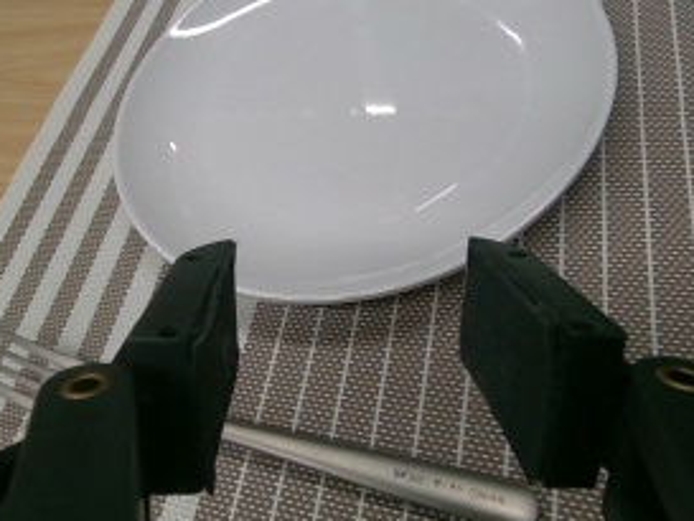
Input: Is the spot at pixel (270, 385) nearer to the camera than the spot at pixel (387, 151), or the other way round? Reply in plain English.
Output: Should be the spot at pixel (270, 385).
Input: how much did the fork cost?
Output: i can't tell the fork's price from a photo.
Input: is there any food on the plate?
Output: no, the plate is empty.
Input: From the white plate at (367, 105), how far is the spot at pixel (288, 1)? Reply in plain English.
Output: approx 0.082 m
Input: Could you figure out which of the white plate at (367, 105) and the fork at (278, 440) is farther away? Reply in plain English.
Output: The white plate, by depth.
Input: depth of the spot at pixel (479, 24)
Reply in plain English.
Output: I'd say 0.243 m.
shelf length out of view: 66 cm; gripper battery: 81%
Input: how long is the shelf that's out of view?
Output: the shelf is 66 cm long.
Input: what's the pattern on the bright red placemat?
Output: it's brownish-grey and white, with stripes
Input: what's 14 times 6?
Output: 14 times 6 is 84.
